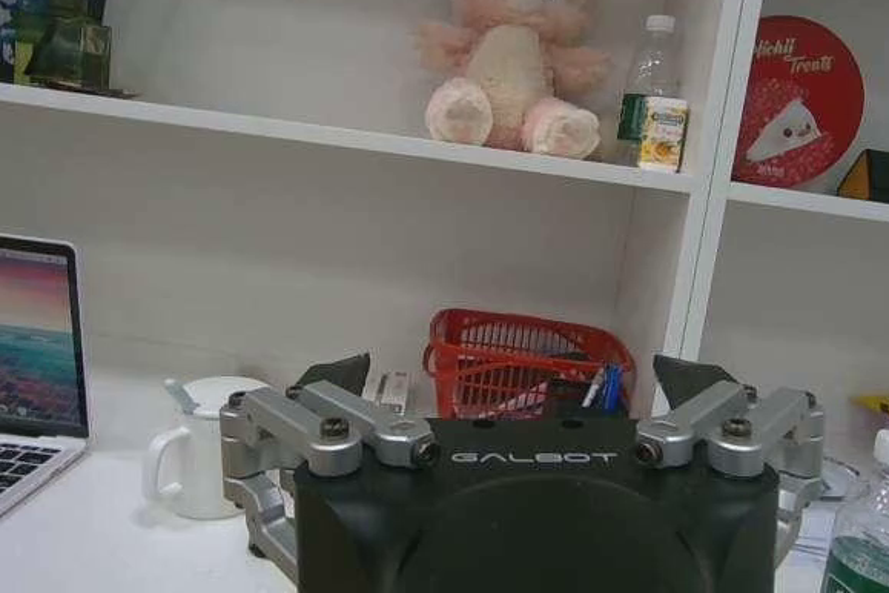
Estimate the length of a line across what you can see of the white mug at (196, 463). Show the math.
Real size ≈ 12.2 cm
Endpoints: (186, 518), (213, 376)
Apparent size = √((213 - 186)² + (518 - 376)²) = 145 px
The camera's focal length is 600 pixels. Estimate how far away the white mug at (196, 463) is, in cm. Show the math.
Depth = focal length · real size / apparent size = 600 · 12.2 / 145 = 50.5 cm
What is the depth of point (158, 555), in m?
0.463
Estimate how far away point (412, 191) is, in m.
0.861
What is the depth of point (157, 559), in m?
0.457
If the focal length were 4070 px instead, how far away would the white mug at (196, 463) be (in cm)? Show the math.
Depth = focal length · real size / apparent size = 4070 · 12.2 / 145 = 342.4 cm
